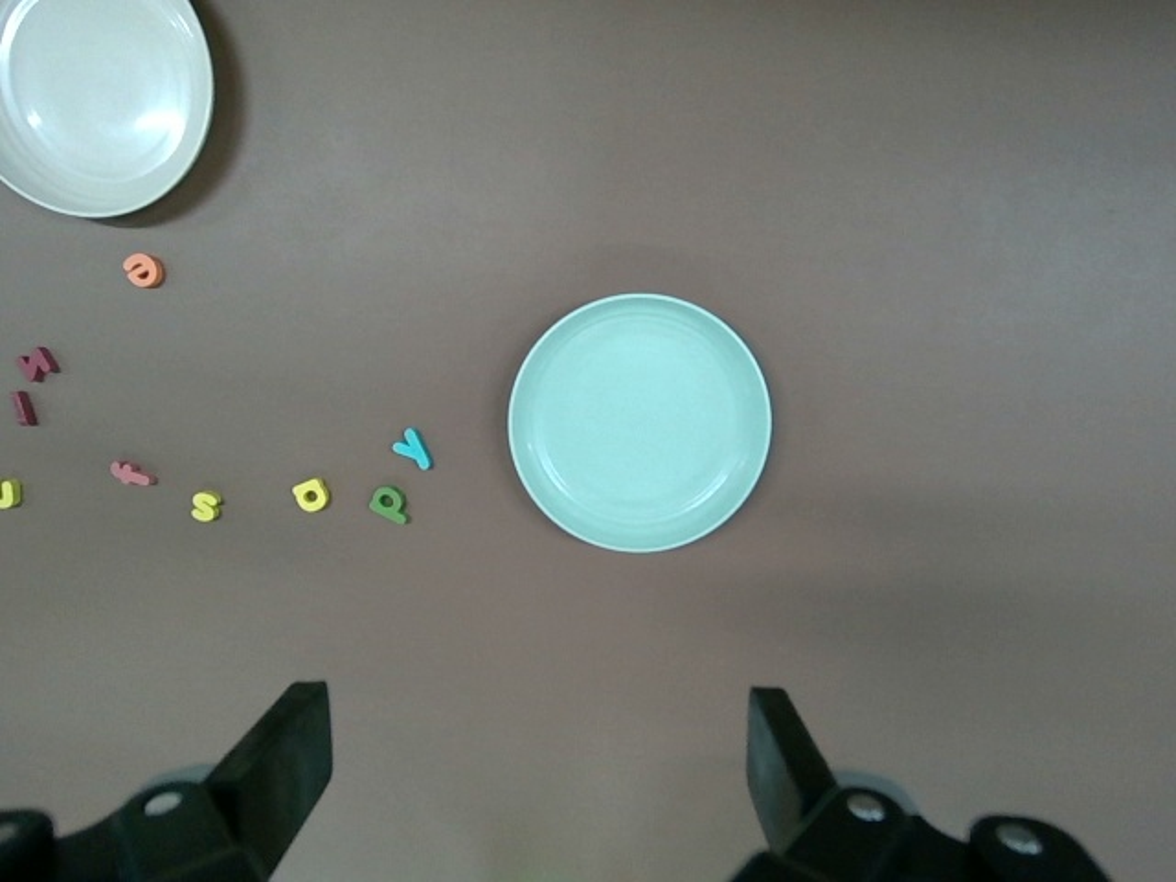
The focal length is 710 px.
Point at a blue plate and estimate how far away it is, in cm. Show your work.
Location: (638, 423)
Endpoints: (509, 423), (770, 423)
Size in the image = 770 − 509 = 261 px
Actual size ≈ 19.8 cm
Depth = focal length × actual size / size in the image = 710 × 19.8 / 261 = 53.9 cm
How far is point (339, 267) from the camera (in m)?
0.552
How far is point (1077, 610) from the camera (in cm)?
57.5
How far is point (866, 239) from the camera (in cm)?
52.9
